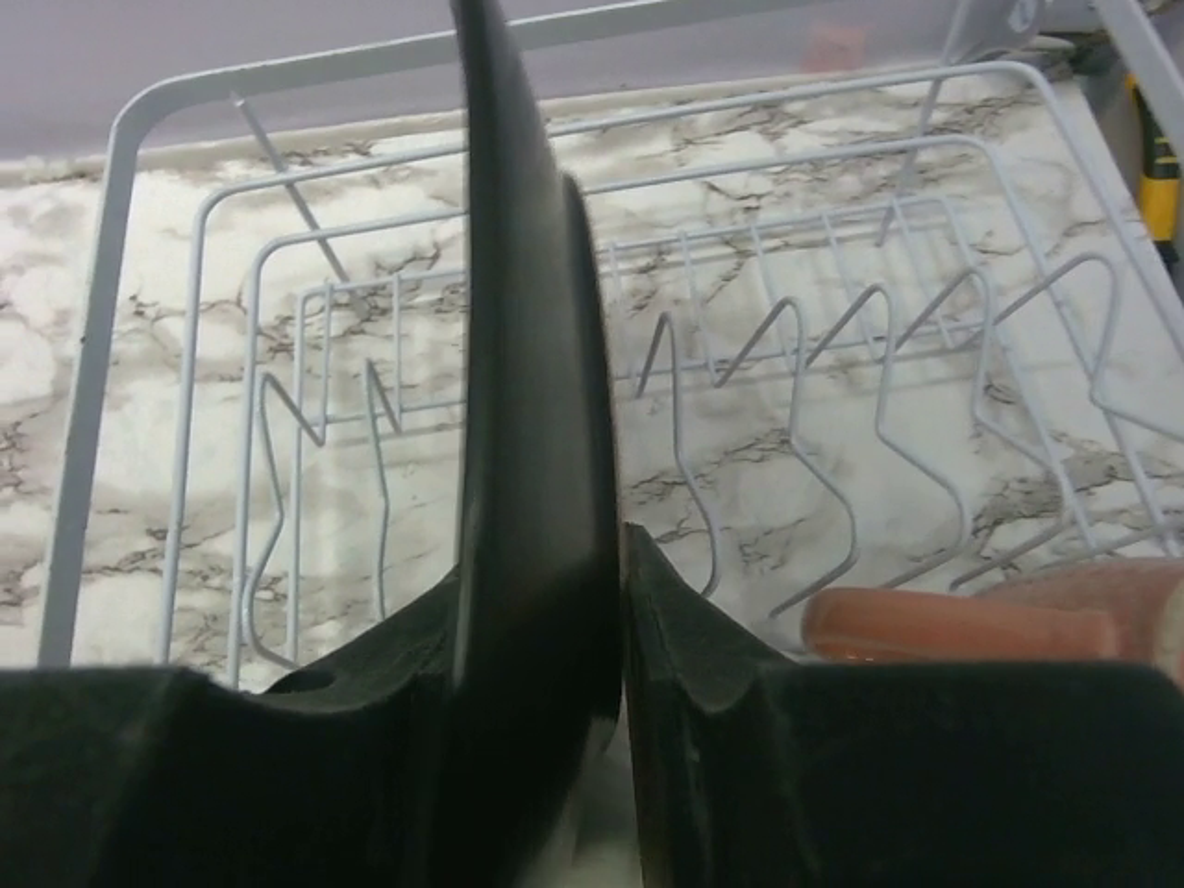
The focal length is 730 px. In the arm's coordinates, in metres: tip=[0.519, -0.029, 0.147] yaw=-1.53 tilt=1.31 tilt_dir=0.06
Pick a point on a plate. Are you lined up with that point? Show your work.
Plate: at (537, 370)
Going straight down, the gripper lands at: (567, 543)
Error right in the picture ≈ 0.003 m
Error up in the picture ≈ 0.004 m
Picture right, in the arm's axes = (cos(yaw), sin(yaw)) = (cos(-1.53), sin(-1.53)) = (0.041, -0.999)
Picture up, in the arm's axes = (-sin(yaw), cos(yaw)) = (0.999, 0.041)
Move = error right * picture right + error up * picture up = 0.003 * (0.041, -0.999) + 0.004 * (0.999, 0.041) = (0.004, -0.003) m
Goal = tip + move = (0.519, -0.029) + (0.004, -0.003) = (0.523, -0.032) m
Distance to move = sqrt(0.004^2 + (-0.003)^2) = 0.005 m
Lined up (within 0.02 m)? 0.005 < 0.02, so yes
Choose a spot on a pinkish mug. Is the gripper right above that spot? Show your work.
Pinkish mug: at (999, 620)
Going straight down, the gripper lands at: (567, 543)
Error right in the picture ≈ 0.092 m
Error up in the picture ≈ -0.015 m
Picture right, in the arm's axes = (cos(yaw), sin(yaw)) = (cos(-1.53), sin(-1.53)) = (0.041, -0.999)
Picture up, in the arm's axes = (-sin(yaw), cos(yaw)) = (0.999, 0.041)
Move = error right * picture right + error up * picture up = 0.092 * (0.041, -0.999) + (-0.015) * (0.999, 0.041) = (-0.011, -0.093) m
Goal = tip + move = (0.519, -0.029) + (-0.011, -0.093) = (0.508, -0.122) m
Distance to move = sqrt((-0.011)^2 + (-0.093)^2) = 0.094 m
Lined up (within 0.02 m)? 0.094 >= 0.02, so no
